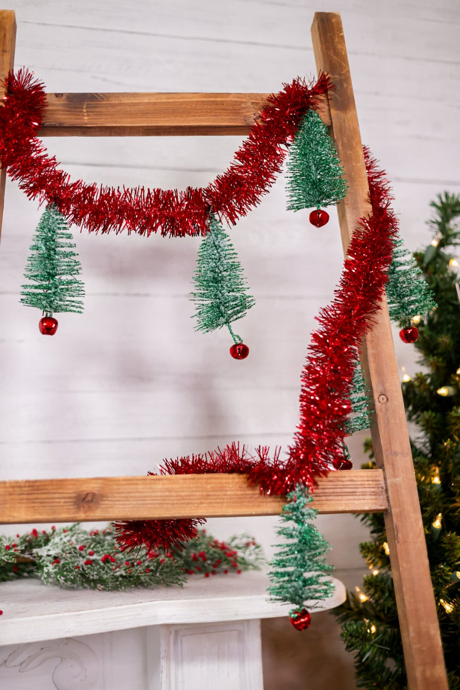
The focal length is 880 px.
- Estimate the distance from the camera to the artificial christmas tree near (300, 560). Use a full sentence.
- The distance between the lens and the artificial christmas tree near (300, 560) is 793 mm.
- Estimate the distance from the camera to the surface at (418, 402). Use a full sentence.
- The distance between the lens and the surface at (418, 402) is 1099 mm.
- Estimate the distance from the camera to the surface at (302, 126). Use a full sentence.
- The distance between the lens and the surface at (302, 126) is 952 mm.
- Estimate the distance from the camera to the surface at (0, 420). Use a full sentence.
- The distance between the lens and the surface at (0, 420) is 1147 mm.
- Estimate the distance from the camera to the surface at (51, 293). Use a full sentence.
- The distance between the lens and the surface at (51, 293) is 904 mm.
